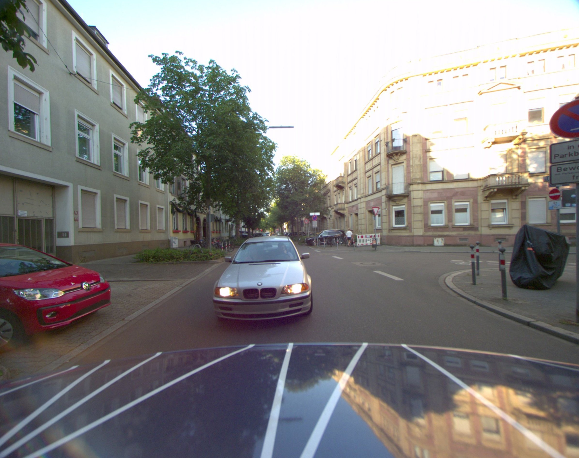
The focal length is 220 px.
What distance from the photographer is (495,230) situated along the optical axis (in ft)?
52.7

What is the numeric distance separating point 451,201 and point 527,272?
14159 mm

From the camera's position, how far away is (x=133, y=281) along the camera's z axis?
777cm

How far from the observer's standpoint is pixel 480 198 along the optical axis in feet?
53.9

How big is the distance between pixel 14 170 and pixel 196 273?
7.46 m

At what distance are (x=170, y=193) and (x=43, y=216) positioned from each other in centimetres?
1144

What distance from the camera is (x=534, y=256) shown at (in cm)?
506

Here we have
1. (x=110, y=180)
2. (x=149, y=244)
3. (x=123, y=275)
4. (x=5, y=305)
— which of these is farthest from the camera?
(x=149, y=244)

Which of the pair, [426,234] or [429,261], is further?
[426,234]

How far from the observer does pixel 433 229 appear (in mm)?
17413

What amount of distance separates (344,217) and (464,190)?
15063mm

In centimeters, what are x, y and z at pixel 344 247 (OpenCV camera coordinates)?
(521, 173, 2061)

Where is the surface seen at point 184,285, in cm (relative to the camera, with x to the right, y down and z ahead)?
(-348, 189, 729)

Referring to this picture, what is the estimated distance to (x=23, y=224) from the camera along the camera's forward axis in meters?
10.3

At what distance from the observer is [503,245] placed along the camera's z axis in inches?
297

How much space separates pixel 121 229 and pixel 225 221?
108 feet

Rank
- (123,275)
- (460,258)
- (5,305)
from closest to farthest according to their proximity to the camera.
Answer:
(5,305)
(123,275)
(460,258)

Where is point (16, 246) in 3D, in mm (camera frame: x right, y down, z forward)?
(-10710, 698, 8722)

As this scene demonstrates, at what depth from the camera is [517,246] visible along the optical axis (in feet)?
18.0

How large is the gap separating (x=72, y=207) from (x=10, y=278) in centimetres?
928

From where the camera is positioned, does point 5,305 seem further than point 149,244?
No

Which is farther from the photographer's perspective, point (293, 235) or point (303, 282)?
point (293, 235)

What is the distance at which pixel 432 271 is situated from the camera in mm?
8461
